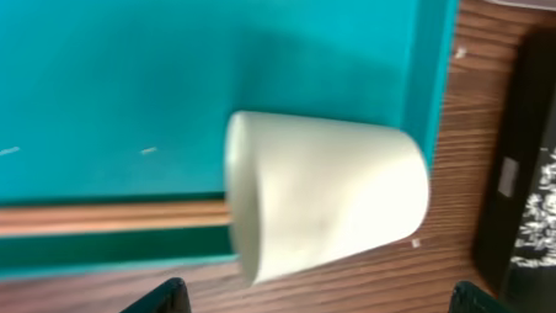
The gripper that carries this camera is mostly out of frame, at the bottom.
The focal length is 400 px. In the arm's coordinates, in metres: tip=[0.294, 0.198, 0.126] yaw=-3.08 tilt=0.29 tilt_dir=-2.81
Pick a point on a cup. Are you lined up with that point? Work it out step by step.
Cup: at (327, 182)
Where the gripper would land: (270, 185)
Error right in the picture: about 0.024 m
Error up in the picture: about -0.002 m
Picture right, in the arm's axes = (cos(yaw), sin(yaw)) = (cos(-3.08), sin(-3.08)) = (-0.998, -0.062)
Picture up, in the arm's axes = (-sin(yaw), cos(yaw)) = (0.062, -0.998)
Move = error right * picture right + error up * picture up = 0.024 * (-0.998, -0.062) + (-0.002) * (0.062, -0.998) = (-0.024, 0.001) m
Target = tip + move = (0.294, 0.198) + (-0.024, 0.001) = (0.270, 0.199) m
Length of the move = sqrt((-0.024)^2 + 0.001^2) = 0.024 m
Lined up (within 0.02 m)? 0.024 >= 0.02, so no
